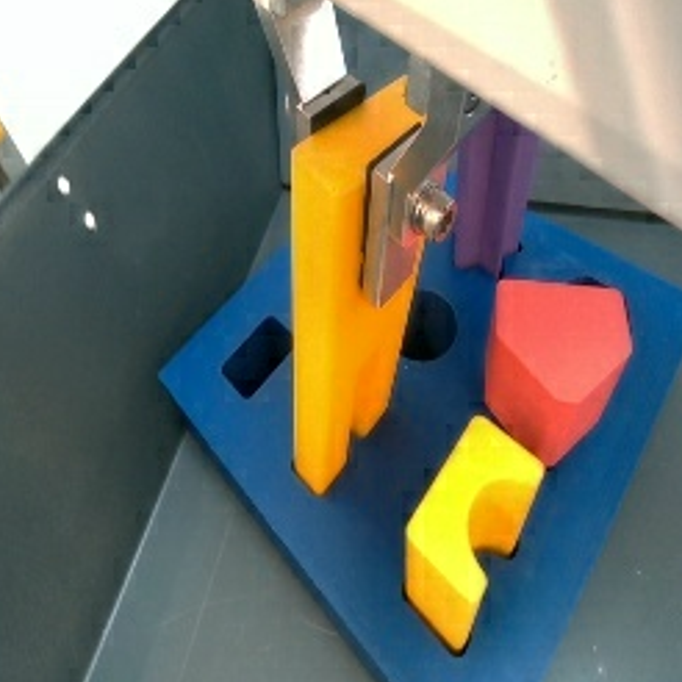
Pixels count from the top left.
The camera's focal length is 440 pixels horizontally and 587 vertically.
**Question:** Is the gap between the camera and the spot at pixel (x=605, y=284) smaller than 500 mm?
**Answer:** yes

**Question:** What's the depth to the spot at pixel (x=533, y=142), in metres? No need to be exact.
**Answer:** 0.24 m

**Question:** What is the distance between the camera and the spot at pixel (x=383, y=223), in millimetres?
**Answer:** 120 mm

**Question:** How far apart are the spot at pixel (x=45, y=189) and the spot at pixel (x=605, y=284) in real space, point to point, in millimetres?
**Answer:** 325 mm

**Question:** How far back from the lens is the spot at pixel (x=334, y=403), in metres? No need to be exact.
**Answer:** 0.18 m

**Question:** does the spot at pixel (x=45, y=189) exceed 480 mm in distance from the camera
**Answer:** no

